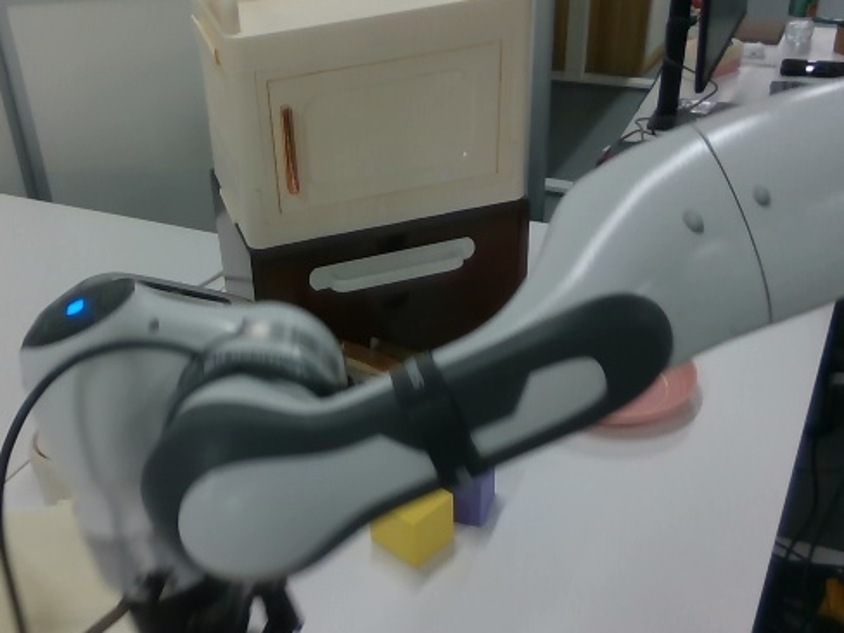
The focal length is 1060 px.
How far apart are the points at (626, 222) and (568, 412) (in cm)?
9.3
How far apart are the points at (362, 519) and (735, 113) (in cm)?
26.5
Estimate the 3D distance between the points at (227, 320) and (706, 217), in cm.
24.5
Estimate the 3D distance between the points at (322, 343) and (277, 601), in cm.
23.3
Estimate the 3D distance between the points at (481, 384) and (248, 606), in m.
0.303
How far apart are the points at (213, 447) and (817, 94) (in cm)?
32.8
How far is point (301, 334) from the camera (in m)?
0.567
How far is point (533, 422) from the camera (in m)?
0.481
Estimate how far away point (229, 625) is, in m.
0.653
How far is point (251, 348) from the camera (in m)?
0.545
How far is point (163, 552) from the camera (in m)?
0.603
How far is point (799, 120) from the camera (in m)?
0.487
